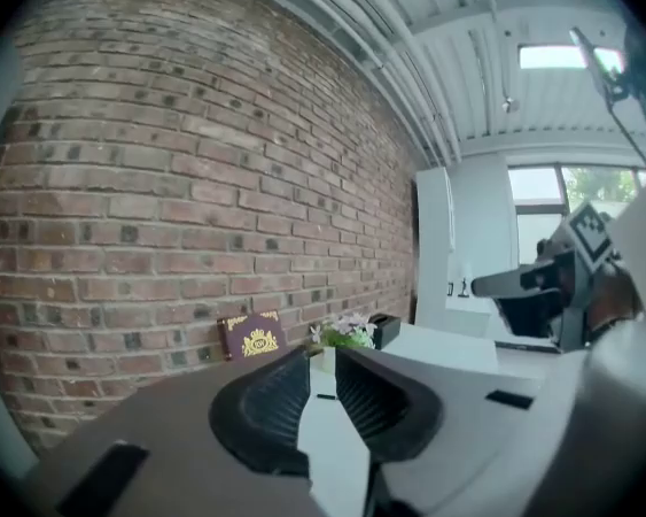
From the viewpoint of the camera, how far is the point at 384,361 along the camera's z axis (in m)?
0.082

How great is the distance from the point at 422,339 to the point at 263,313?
73.9 centimetres

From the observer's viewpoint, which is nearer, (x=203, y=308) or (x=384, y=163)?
(x=203, y=308)

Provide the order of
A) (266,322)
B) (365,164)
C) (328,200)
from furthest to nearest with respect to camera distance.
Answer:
(365,164) → (328,200) → (266,322)

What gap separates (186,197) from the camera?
1.086 ft

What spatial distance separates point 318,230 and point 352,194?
0.294 m

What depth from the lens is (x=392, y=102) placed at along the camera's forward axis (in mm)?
1218

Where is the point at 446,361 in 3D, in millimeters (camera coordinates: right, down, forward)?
(465, 385, 512)

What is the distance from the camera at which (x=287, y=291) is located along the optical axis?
0.542 m

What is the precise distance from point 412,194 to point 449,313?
3.496 feet

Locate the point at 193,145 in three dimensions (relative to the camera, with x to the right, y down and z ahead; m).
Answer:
(-0.323, -0.283, 0.324)

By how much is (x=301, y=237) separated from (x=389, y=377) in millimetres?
538

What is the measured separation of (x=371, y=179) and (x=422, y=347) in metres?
0.882

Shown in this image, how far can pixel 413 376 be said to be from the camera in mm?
63

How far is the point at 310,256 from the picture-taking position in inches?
23.95

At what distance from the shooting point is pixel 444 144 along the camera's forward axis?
1573mm

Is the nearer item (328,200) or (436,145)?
(328,200)

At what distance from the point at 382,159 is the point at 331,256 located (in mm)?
815

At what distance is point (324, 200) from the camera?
65.0 cm

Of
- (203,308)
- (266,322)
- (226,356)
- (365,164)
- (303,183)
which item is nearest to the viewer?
(226,356)

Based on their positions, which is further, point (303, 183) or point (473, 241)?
point (473, 241)

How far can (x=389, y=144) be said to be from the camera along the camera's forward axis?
1.111 meters

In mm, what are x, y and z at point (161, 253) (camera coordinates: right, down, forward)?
(-358, -11, 299)
